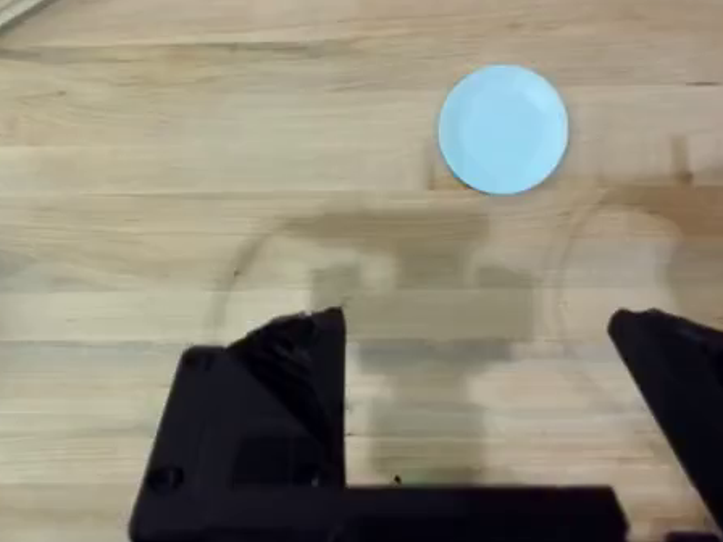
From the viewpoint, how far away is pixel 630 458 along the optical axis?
0.544m

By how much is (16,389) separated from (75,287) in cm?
11.4

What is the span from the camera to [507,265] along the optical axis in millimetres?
542

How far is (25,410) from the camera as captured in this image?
55.2cm

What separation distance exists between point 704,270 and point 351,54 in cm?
37.5

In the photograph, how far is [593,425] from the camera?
544mm

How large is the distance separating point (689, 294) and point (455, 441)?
0.250 metres

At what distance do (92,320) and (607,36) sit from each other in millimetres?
540

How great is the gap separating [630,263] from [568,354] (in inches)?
3.88

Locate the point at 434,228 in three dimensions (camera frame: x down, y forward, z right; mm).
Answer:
(-39, 542, 67)

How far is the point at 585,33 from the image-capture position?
0.537 m

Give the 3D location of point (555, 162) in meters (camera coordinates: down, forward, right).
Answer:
(-0.097, 0.531, 0.173)

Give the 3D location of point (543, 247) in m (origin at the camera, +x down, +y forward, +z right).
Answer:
(-0.021, 0.541, 0.165)

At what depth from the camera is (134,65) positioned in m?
0.543

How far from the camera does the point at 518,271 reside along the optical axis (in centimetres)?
54.2

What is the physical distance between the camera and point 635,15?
53.6 centimetres

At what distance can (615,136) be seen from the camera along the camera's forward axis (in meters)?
0.538

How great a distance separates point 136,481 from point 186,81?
0.380 m
